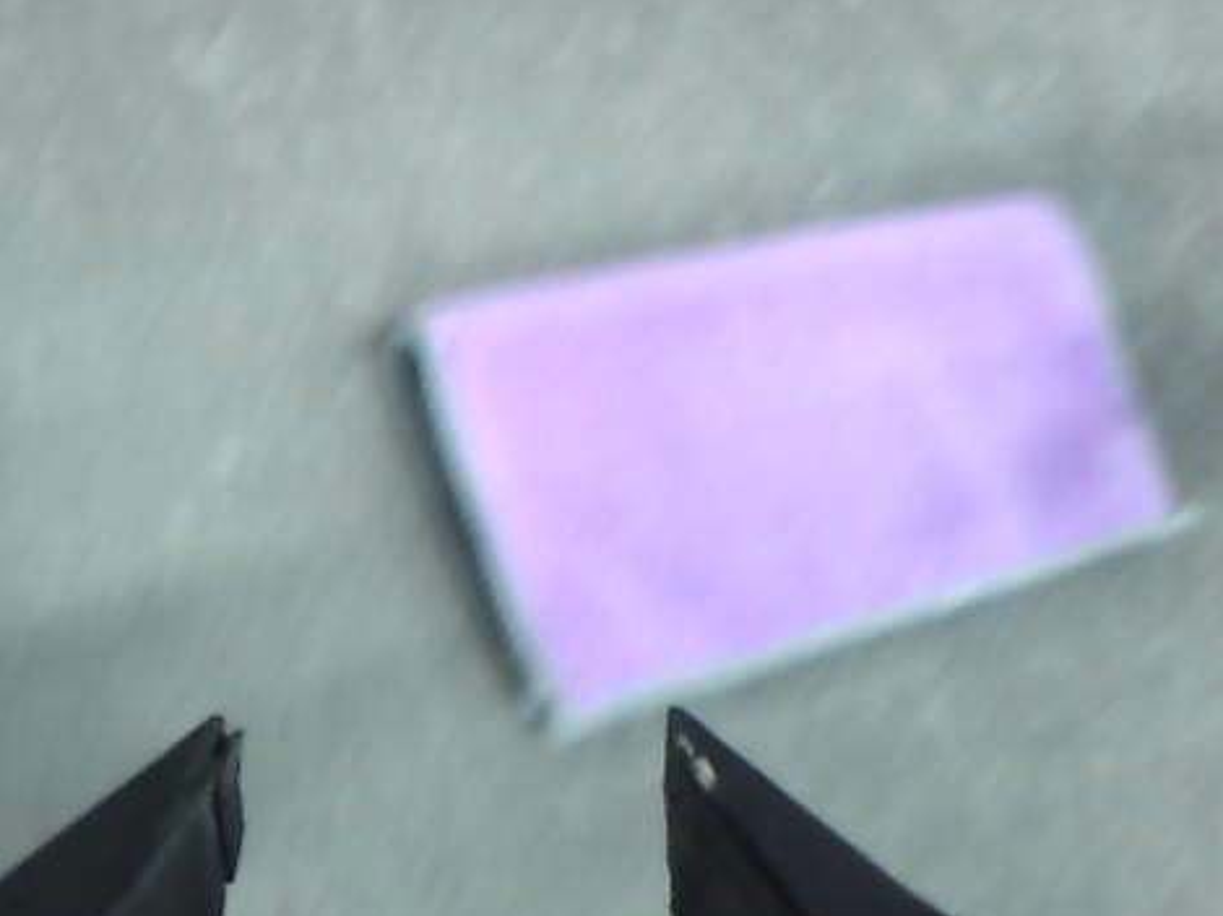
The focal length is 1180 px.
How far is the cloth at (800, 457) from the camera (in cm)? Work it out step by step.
Actual span: about 12.6 cm
Edges: (729, 246), (860, 635)
Apparent span = sqrt((860 - 729)^2 + (635 - 246)^2) = 410 px
Distance = focal length * actual span / apparent span = 1180 * 12.6 / 410 = 36.3 cm
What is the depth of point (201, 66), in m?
0.37
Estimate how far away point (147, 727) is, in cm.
28.9
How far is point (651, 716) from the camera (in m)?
0.32
